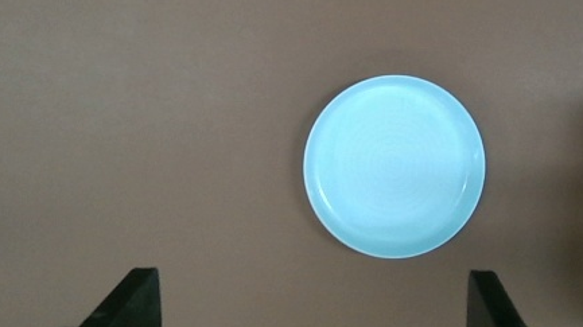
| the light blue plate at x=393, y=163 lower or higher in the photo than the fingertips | higher |
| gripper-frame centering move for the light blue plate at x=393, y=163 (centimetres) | 5.9 to the right; 3.5 down |
